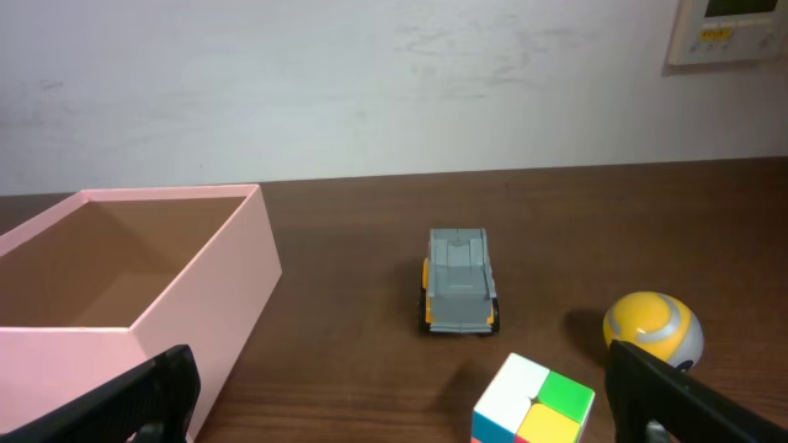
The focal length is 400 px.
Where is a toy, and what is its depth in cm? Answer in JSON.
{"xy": [458, 300], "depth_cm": 28.6}
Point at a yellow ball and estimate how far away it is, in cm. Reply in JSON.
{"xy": [649, 320], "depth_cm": 26.1}
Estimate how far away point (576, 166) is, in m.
0.608
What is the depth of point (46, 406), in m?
0.252
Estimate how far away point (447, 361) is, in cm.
30.5
